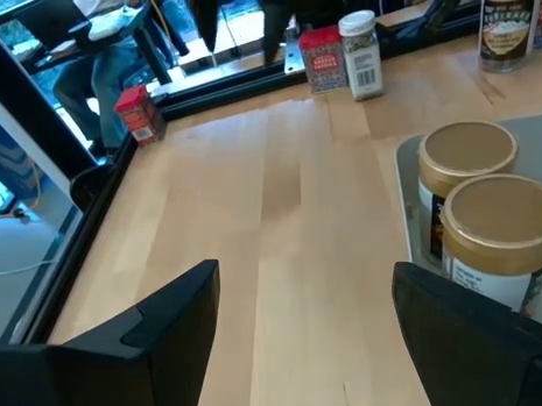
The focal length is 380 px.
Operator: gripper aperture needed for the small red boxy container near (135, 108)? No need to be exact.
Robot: about 6 centimetres
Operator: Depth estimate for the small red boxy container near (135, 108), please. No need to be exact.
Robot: about 61 centimetres
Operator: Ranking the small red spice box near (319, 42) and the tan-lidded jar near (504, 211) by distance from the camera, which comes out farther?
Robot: the small red spice box
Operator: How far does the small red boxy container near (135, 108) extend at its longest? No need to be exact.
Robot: about 10 centimetres
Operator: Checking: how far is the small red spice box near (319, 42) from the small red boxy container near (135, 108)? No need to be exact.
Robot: about 30 centimetres
